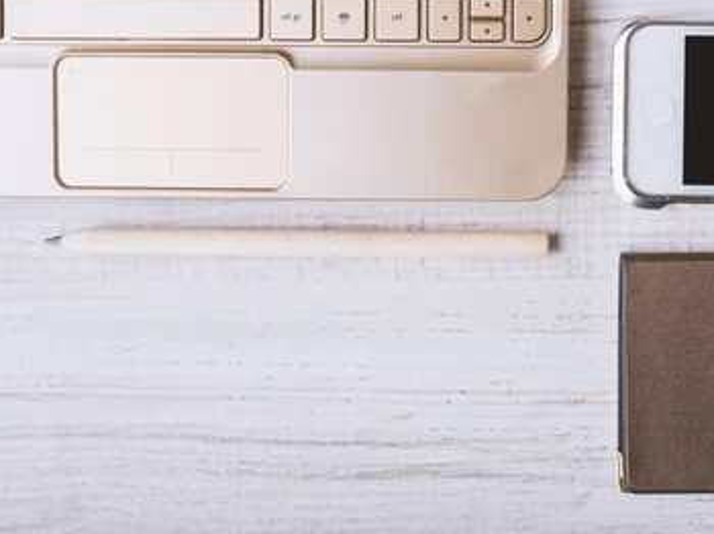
How far is the keyboard key at pixel (x=135, y=17) from where the picture was taken?
Answer: Approx. 460 mm
